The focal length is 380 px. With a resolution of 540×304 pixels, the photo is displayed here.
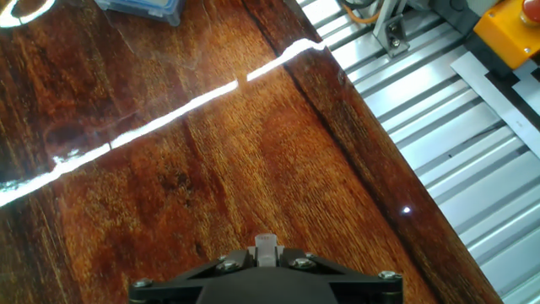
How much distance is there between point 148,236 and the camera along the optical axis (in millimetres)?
456

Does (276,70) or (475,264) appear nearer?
(475,264)

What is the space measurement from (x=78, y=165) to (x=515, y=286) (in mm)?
537

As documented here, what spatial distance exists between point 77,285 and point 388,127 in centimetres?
41.9

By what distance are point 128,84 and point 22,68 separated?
0.153 m

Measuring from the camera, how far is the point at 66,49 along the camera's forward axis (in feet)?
1.748

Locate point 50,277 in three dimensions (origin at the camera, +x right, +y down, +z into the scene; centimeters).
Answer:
(-25.9, 15.0, 44.6)

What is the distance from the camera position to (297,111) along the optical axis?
496 mm

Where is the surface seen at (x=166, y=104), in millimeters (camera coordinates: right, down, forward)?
(-140, -58, 505)

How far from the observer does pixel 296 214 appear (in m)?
0.458

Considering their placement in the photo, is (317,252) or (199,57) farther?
(199,57)

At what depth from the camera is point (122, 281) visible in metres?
0.442

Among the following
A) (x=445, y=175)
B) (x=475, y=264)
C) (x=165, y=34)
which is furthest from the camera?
(x=165, y=34)

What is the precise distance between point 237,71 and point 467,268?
1.213ft

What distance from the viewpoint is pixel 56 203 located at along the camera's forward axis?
47.1cm

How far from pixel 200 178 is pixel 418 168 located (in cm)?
27.0

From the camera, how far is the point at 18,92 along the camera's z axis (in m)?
0.516

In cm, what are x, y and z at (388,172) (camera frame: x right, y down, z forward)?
(14.3, 3.0, 46.9)

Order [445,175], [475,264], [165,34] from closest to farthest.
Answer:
[475,264]
[445,175]
[165,34]

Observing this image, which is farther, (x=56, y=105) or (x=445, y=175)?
(x=56, y=105)

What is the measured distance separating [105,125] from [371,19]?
37.7 cm

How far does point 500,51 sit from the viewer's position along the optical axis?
1.537 ft

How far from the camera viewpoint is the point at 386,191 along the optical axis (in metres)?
0.463
